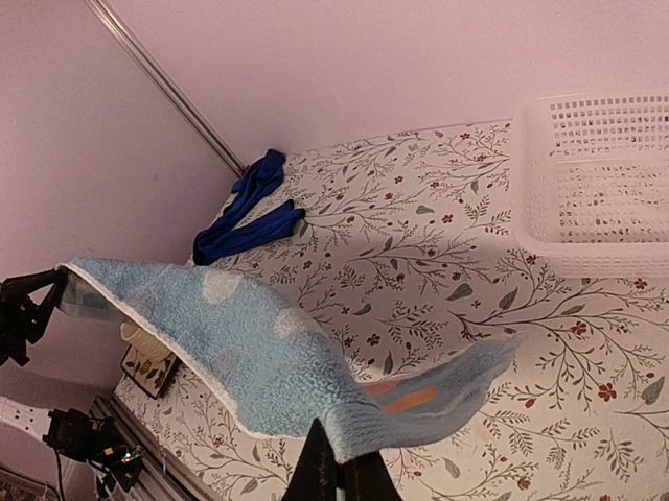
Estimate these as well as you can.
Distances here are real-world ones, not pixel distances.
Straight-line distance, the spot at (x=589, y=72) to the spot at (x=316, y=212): 53.8 centimeters.
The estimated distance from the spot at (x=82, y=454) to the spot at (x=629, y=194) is 92.2 centimeters.
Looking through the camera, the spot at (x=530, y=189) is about 34.1 centimeters away.
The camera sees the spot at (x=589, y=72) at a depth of 40.8 centimeters.
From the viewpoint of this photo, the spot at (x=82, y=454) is 43.3 centimeters away.
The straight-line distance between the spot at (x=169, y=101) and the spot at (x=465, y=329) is 88.1 centimeters.
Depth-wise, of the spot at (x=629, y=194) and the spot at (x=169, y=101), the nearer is the spot at (x=629, y=194).
